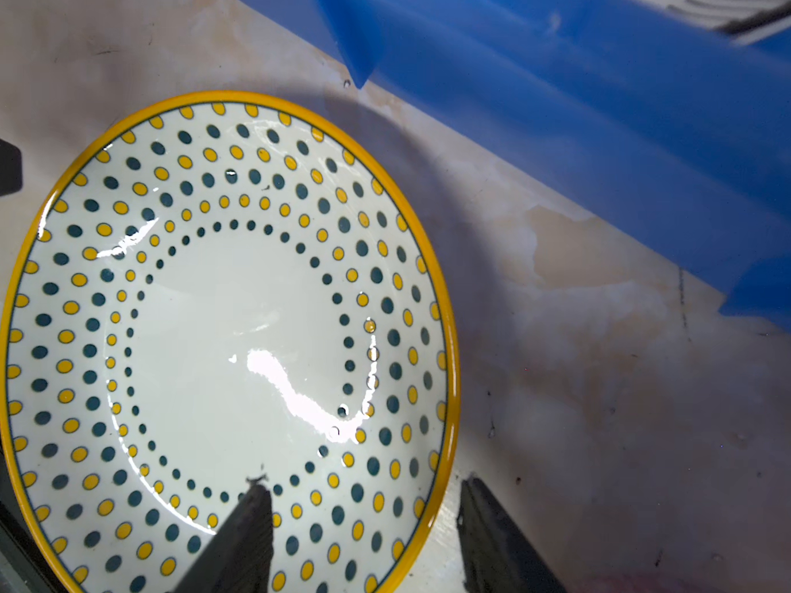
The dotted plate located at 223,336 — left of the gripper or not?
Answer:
Yes.
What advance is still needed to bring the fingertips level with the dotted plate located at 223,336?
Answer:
9.4 cm from the fingertips.
